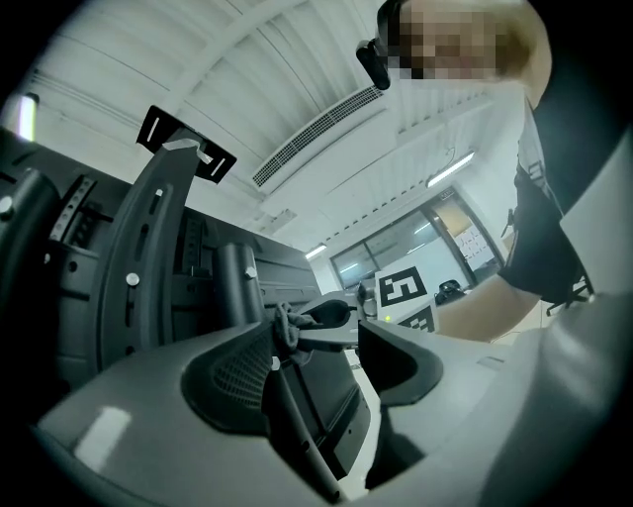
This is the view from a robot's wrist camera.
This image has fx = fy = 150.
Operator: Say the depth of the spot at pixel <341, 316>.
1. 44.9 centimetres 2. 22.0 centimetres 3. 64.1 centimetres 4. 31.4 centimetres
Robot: 2.
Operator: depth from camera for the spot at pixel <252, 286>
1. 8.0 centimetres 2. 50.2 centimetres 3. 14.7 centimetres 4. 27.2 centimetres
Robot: 3.
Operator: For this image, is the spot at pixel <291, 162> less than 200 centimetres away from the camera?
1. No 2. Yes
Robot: 2.
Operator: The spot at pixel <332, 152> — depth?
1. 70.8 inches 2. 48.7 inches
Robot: 2.
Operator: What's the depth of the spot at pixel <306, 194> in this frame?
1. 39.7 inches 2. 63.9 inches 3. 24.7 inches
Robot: 2.
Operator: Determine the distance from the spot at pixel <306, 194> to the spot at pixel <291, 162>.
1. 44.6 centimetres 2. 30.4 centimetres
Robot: 1.
